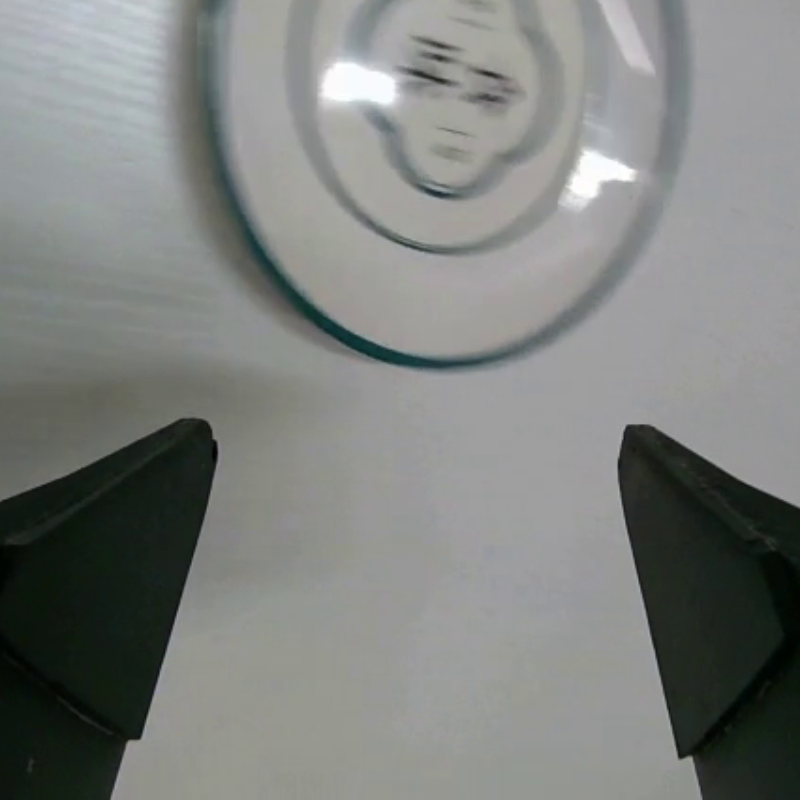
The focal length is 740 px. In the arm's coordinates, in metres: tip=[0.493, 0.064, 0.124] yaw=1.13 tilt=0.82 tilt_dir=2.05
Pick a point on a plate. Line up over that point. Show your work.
Plate: at (446, 85)
Where the gripper would land: (244, 336)
Error right in the picture ≈ 0.071 m
Error up in the picture ≈ 0.079 m
Picture right, in the arm's axes = (cos(yaw), sin(yaw)) = (cos(1.13), sin(1.13)) = (0.427, 0.904)
Picture up, in the arm's axes = (-sin(yaw), cos(yaw)) = (-0.904, 0.427)
Move = error right · picture right + error up · picture up = 0.071 · (0.427, 0.904) + 0.079 · (-0.904, 0.427) = (-0.041, 0.098) m
Target = tip + move = (0.493, 0.064) + (-0.041, 0.098) = (0.452, 0.162) m
Distance to move = √((-0.041)² + 0.098²) = 0.106 m
Lined up to begin with (within 0.02 m)? 0.106 ≥ 0.02, so no
